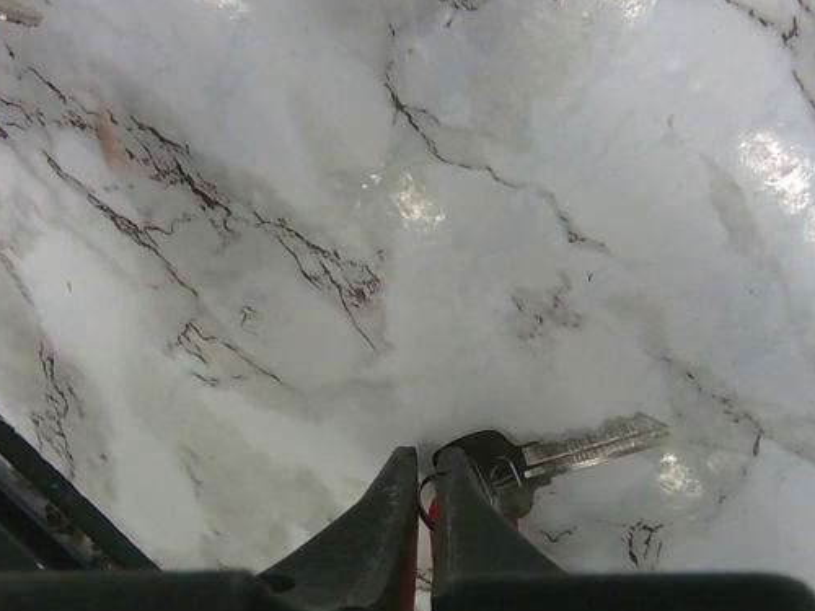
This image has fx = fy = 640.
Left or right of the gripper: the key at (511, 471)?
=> right
